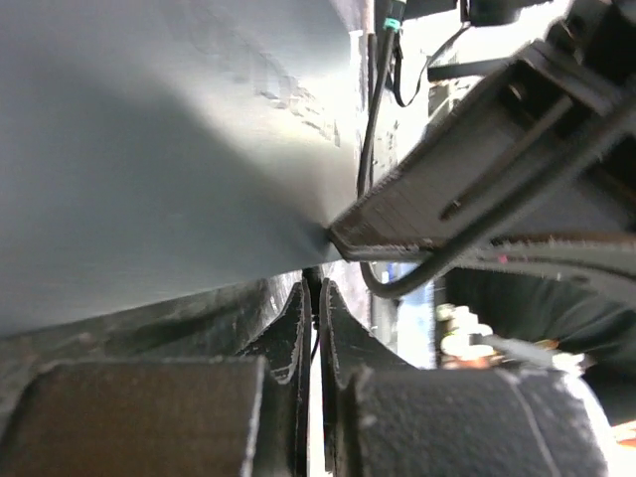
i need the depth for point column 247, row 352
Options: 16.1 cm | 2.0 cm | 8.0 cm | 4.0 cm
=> 8.0 cm
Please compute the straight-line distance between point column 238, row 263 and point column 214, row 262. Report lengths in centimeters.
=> 0.9 cm
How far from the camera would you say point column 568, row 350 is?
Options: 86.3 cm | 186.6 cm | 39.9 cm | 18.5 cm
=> 86.3 cm
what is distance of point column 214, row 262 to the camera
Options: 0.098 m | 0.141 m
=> 0.098 m
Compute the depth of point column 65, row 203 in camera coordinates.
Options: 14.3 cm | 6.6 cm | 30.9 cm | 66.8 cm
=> 6.6 cm
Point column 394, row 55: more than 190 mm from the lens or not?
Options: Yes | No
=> Yes
